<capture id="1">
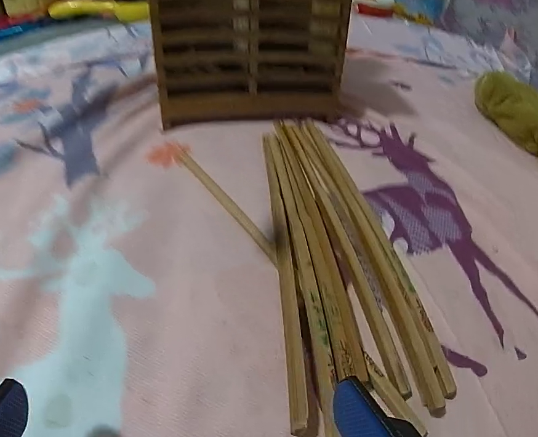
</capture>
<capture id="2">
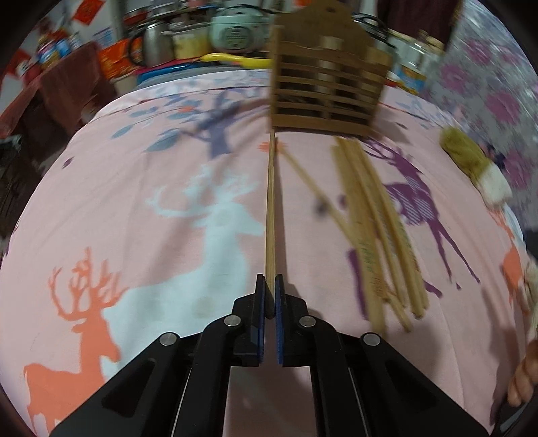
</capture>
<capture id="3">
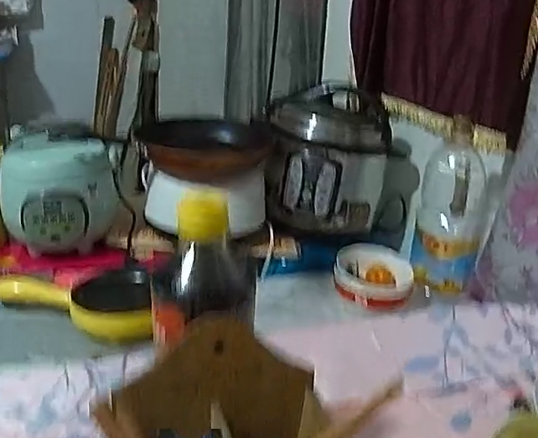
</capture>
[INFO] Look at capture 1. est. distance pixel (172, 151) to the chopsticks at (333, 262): 13.4 centimeters
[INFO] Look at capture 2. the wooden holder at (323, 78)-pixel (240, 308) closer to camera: Pixel (240, 308)
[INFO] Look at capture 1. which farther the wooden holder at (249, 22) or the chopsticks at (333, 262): The wooden holder
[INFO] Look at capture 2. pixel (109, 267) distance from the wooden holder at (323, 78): 28.4 centimeters
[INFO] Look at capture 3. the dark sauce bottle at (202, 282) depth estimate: 33.7 centimeters
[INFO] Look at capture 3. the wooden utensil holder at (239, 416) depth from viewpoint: 34.9 centimeters
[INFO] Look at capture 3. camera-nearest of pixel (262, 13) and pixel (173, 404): Pixel (173, 404)
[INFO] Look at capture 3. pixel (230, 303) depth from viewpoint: 34.0 centimeters
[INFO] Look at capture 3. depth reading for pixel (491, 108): 71.0 centimeters
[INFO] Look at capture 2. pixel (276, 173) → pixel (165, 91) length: 35.2 centimeters
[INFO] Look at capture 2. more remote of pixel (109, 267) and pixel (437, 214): Pixel (437, 214)
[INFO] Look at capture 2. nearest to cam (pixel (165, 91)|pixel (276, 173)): Pixel (276, 173)
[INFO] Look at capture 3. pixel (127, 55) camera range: 219.7 centimeters
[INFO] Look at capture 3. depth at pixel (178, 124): 99.1 centimeters
